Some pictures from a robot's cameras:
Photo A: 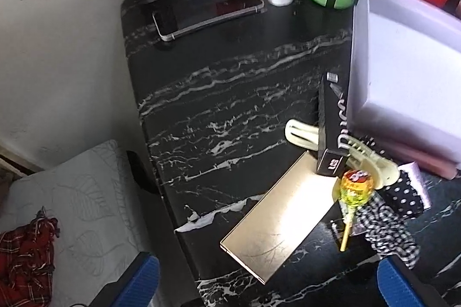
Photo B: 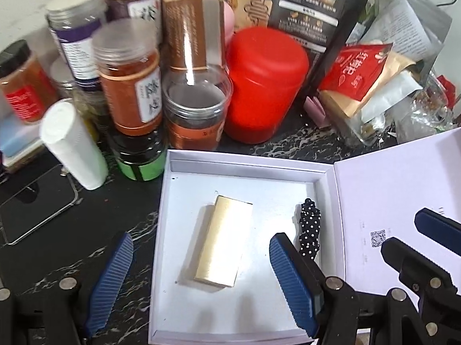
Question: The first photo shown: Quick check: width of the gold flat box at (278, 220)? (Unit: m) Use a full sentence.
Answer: The breadth of the gold flat box at (278, 220) is about 0.042 m.

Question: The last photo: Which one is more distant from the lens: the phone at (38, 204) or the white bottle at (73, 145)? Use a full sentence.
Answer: Out of the phone at (38, 204) and the white bottle at (73, 145), the one further from the camera is the phone.

